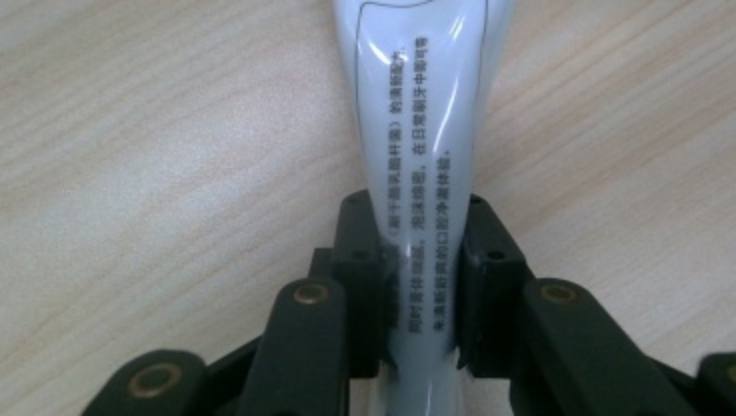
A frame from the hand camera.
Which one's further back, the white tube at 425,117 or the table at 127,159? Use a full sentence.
Between the white tube at 425,117 and the table at 127,159, the greater distance from the camera belongs to the table.
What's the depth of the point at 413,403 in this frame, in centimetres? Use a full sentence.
The z-distance from the camera to the point at 413,403 is 9 cm.
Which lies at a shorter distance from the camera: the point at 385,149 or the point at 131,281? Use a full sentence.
Looking at the point at 385,149 and the point at 131,281, what sits nearer the lens is the point at 385,149.
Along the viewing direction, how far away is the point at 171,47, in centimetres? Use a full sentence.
Seen from the camera, the point at 171,47 lies at a depth of 11 cm.
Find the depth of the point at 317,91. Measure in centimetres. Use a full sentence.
From the viewpoint of this photo, the point at 317,91 is 11 cm away.
